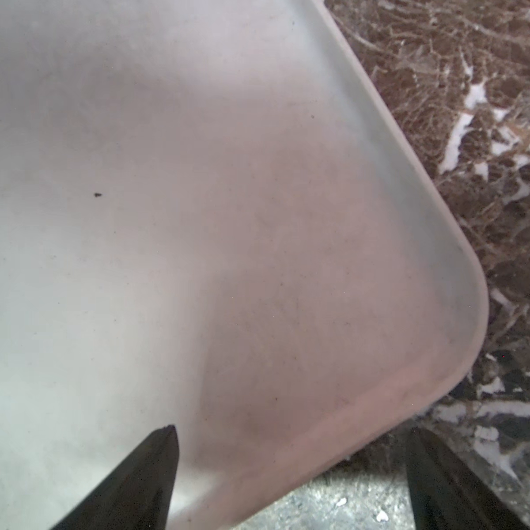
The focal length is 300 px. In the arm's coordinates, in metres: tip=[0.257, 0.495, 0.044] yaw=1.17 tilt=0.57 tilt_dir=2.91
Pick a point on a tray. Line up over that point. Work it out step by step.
Tray: pixel (165, 234)
Where the gripper would land: (292, 415)
Gap right in the picture: about -0.054 m
Gap up in the picture: about 0.069 m
Picture right, in the arm's axes = (cos(yaw), sin(yaw)) = (cos(1.17), sin(1.17)) = (0.390, 0.921)
Picture up, in the arm's axes = (-sin(yaw), cos(yaw)) = (-0.921, 0.390)
Move = gap right * picture right + gap up * picture up = -0.054 * (0.390, 0.921) + 0.069 * (-0.921, 0.390) = (-0.085, -0.023) m
Goal = tip + move = (0.257, 0.495) + (-0.085, -0.023) = (0.172, 0.472) m
Distance to move = sqrt((-0.085)^2 + (-0.023)^2) = 0.088 m
Already lined up (within 0.02 m)? 0.088 >= 0.02, so no
